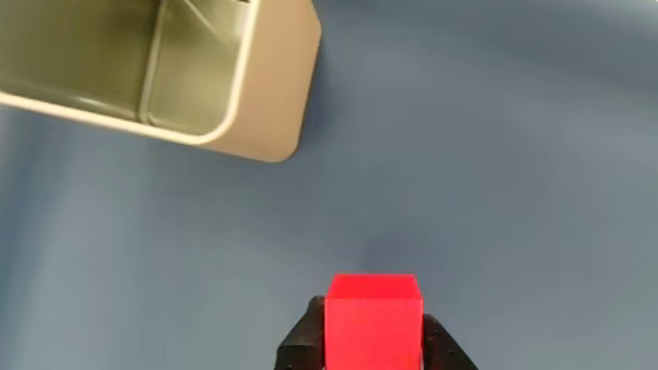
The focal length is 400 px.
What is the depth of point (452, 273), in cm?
19.4
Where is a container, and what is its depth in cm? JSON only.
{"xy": [145, 7], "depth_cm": 16.8}
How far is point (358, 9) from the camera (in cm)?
18.4
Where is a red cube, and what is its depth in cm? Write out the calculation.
Location: (366, 351)
Edges: (325, 334), (421, 334)
Span in pixels = 421 - 325 = 96 px
Actual span: about 3.2 cm
Distance = focal length * actual span / span in pixels = 400 * 3.2 / 96 = 13.3 cm
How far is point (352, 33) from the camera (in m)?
0.185
